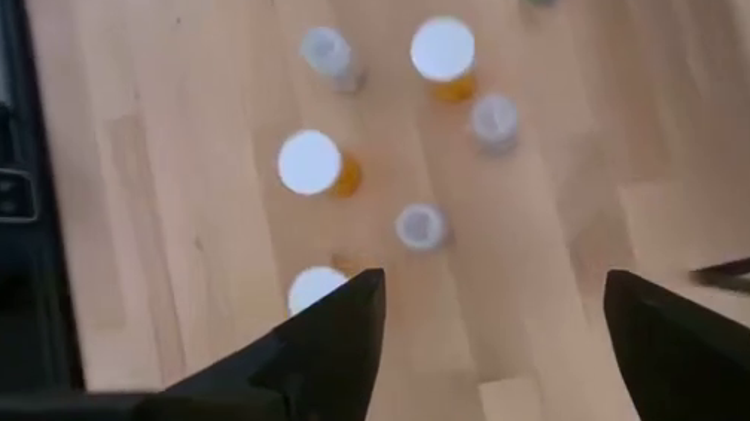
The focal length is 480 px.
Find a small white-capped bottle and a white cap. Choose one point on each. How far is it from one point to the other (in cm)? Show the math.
Small white-capped bottle: at (326, 52), depth ~ 34.3 cm
White cap: at (442, 43), depth ~ 32.8 cm
Gap in the image plane ~ 8.3 cm
Depth gap = 34.3 - 32.8 = 1.5 cm
Straight-line distance = sqrt(gap in the image plane**2 + depth gap**2) = sqrt(8.3**2 + 1.5**2) = 8.4 cm
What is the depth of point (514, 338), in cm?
37.2
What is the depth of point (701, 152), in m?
0.37
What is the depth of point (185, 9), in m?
0.42
